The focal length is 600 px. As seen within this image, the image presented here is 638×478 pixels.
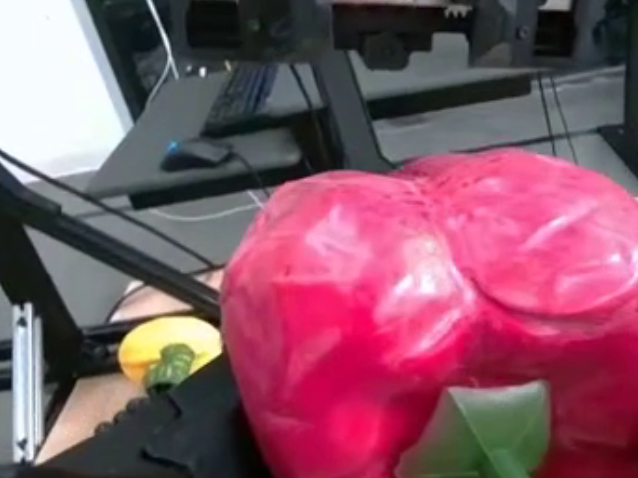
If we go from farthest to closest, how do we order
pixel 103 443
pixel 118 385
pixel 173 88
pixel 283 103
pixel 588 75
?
pixel 588 75
pixel 173 88
pixel 283 103
pixel 118 385
pixel 103 443

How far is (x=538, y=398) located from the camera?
0.232 ft

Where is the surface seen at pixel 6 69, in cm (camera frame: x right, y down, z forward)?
(-143.5, -78.8, 297.8)

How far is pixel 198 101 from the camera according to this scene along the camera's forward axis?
1.291 metres

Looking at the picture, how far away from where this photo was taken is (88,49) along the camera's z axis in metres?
3.426

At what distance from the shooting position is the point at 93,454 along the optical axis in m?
0.063

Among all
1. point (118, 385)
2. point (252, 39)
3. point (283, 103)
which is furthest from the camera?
point (283, 103)

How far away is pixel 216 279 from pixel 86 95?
9.948 feet

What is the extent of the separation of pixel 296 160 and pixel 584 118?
2.531m

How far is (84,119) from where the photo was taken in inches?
134.80

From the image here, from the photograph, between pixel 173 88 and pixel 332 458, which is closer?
pixel 332 458

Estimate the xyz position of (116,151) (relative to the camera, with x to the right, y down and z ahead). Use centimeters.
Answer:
(-35.9, -15.8, 113.5)

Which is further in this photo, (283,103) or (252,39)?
(283,103)

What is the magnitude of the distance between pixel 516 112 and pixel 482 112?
19.2cm

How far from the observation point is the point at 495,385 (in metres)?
0.071

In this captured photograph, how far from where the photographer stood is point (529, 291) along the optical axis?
0.229 feet

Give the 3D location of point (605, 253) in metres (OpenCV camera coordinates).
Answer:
(0.036, 0.002, 0.071)

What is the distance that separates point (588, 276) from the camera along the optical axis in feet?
0.228

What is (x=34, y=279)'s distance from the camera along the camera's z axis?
0.640m

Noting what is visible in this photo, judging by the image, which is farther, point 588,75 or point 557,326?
point 588,75

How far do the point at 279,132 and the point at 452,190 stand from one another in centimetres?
98.5

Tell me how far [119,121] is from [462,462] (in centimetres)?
383.2

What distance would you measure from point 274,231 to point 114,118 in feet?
12.418
